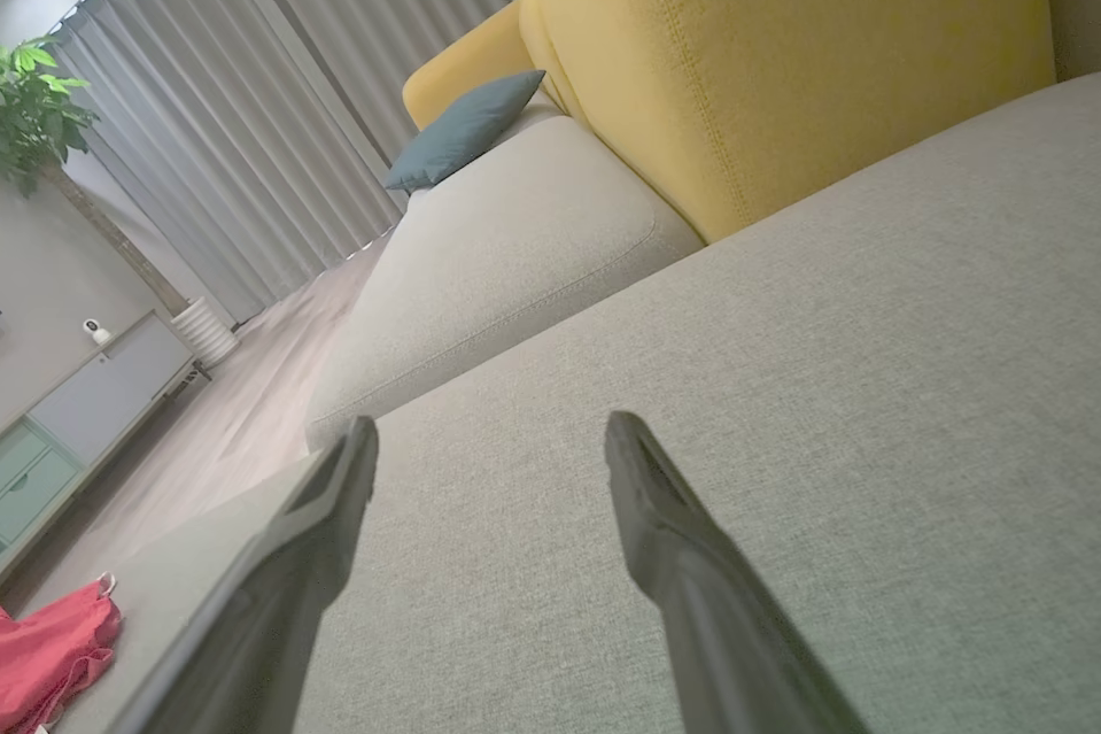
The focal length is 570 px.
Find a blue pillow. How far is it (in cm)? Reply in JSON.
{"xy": [454, 141], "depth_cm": 162.7}
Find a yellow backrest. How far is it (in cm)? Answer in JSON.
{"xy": [760, 55], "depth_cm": 45.7}
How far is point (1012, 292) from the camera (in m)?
0.235
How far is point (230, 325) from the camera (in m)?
4.230
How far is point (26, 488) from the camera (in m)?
2.104
